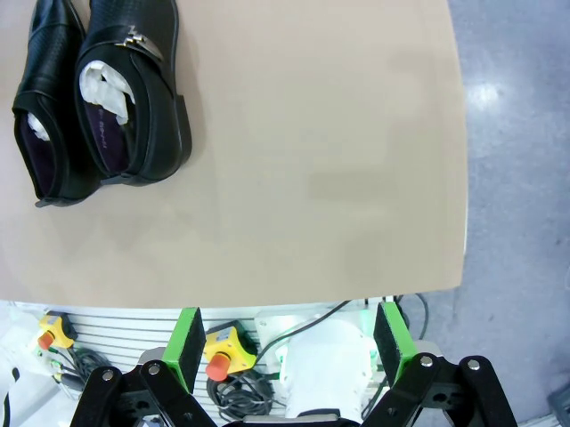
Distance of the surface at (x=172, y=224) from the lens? 359 millimetres
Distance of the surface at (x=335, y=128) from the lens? 296 millimetres
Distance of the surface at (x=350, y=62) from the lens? 270 millimetres
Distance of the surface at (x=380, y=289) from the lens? 356 millimetres
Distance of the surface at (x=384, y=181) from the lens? 309 millimetres
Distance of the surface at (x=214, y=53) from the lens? 281 millimetres
